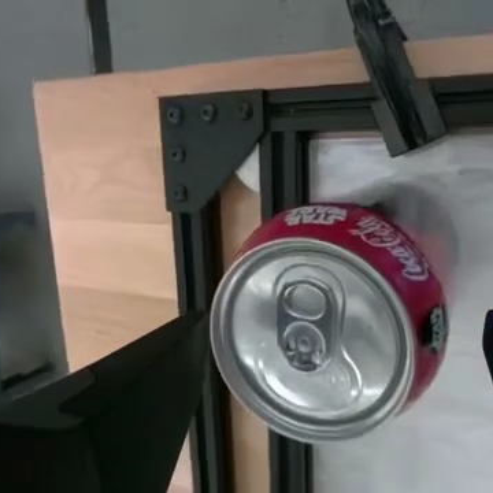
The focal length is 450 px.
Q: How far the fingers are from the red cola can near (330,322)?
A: About 0.044 meters
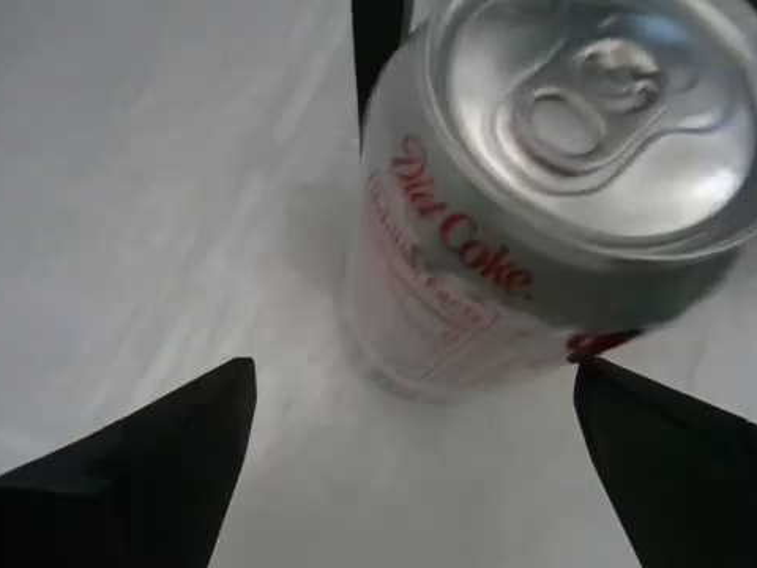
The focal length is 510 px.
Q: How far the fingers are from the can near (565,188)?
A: About 0.054 meters
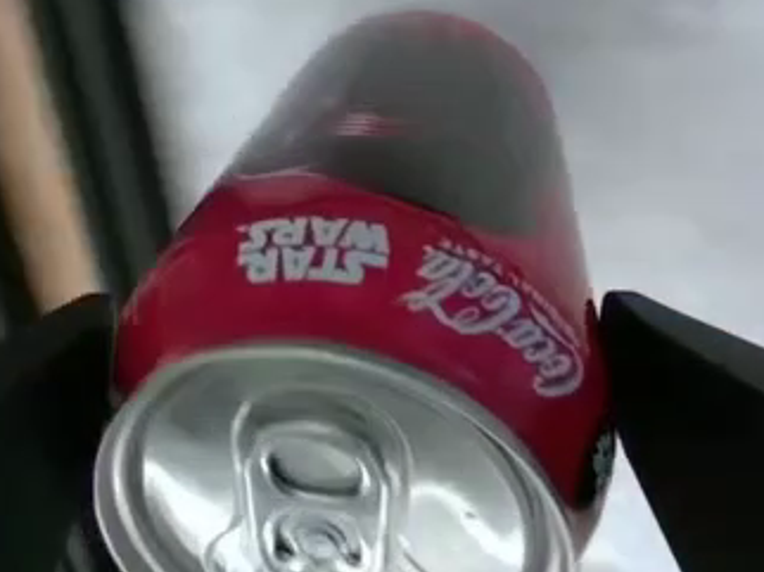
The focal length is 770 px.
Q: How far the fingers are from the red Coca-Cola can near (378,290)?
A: About 0.034 meters
